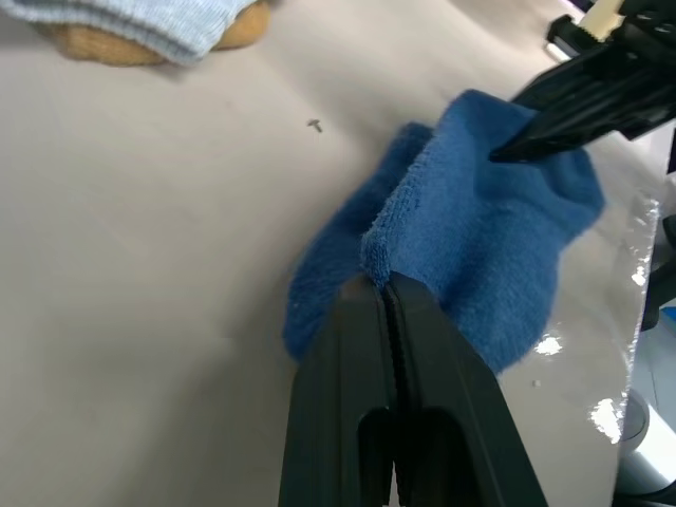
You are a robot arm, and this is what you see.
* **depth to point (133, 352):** 4.0 in
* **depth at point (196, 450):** 3.8 in
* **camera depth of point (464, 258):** 5.9 in
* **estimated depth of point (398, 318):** 3.0 in
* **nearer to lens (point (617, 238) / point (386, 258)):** Point (386, 258)
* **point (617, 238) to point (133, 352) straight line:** 10.0 in
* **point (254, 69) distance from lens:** 7.4 in
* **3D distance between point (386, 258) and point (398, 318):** 1.0 in
